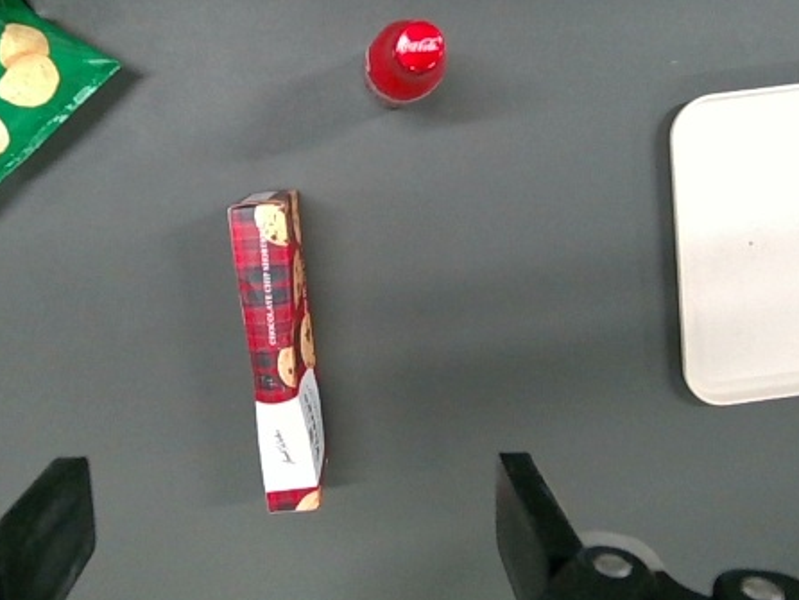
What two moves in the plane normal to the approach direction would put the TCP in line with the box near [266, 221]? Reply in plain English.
3.6 centimetres left and 1.1 centimetres up to line up with the box.

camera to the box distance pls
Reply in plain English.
I'd estimate 46.6 centimetres.

